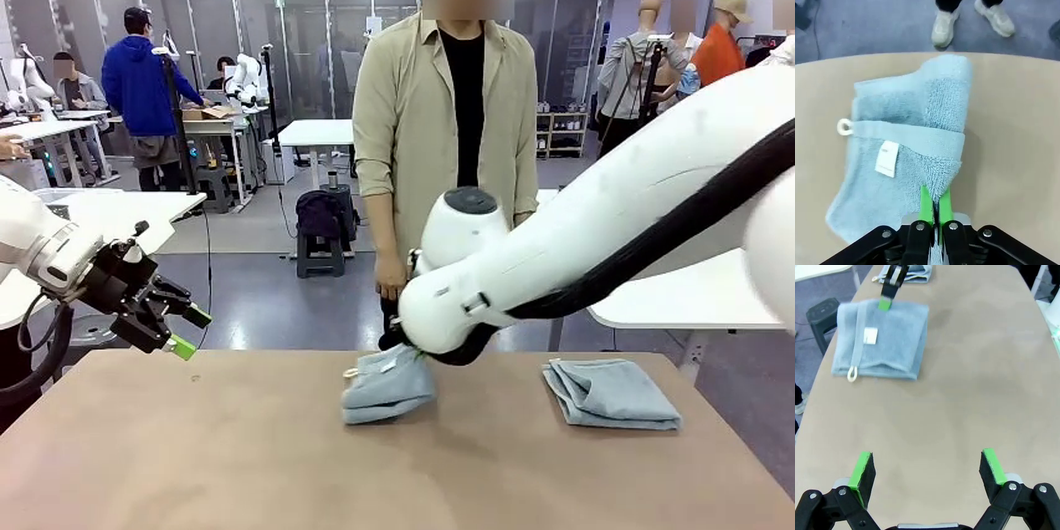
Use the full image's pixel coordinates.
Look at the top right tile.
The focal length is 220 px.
[INFO] more remote of the spot at pixel column 810, row 255 and the spot at pixel column 1012, row 152: the spot at pixel column 810, row 255
[INFO] estimated 3D distance, the spot at pixel column 808, row 215 to the spot at pixel column 895, row 18: 129 cm
[INFO] depth reading for the spot at pixel column 895, row 18: 124 cm
[INFO] the spot at pixel column 808, row 215 camera depth: 28 cm
